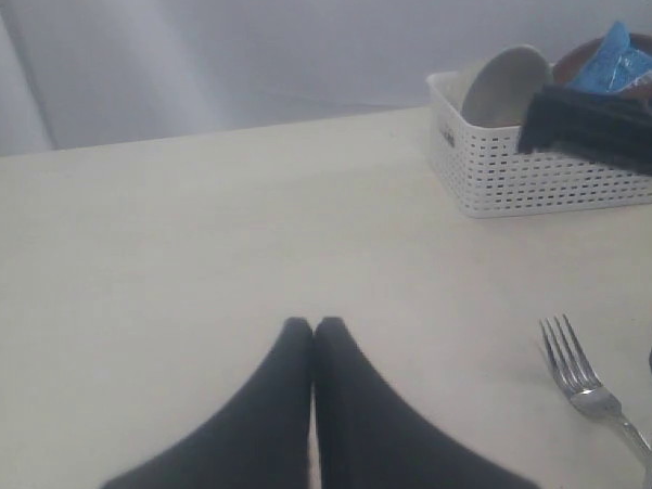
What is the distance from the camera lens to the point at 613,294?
40.0 centimetres

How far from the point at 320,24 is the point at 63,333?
1.522 ft

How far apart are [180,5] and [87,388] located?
1.544 ft

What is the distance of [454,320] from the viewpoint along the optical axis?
385 millimetres

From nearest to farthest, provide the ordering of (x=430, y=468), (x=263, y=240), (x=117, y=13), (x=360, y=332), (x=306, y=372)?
(x=430, y=468) → (x=306, y=372) → (x=360, y=332) → (x=263, y=240) → (x=117, y=13)

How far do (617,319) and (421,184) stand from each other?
0.728ft

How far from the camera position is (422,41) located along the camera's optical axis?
67.6 centimetres

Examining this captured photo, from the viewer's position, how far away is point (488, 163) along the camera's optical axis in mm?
446

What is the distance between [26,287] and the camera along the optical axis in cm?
44.0

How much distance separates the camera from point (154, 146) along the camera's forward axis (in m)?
0.647

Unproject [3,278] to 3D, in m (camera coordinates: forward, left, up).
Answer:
(0.452, 0.272, -0.028)

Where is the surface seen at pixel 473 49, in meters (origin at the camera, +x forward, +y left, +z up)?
(0.688, -0.190, 0.252)

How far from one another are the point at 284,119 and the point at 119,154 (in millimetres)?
218

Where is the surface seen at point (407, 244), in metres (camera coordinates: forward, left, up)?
(0.458, -0.070, 0.000)

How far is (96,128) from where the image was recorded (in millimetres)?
698

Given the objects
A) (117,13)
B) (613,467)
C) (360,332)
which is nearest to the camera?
(613,467)

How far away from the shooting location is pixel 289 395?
84 mm

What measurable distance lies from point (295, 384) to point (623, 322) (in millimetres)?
359

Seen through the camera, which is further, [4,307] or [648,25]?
[648,25]

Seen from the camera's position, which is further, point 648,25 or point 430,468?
point 648,25

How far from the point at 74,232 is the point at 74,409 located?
215mm

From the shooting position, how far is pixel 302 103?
709 mm

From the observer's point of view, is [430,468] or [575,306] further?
[575,306]
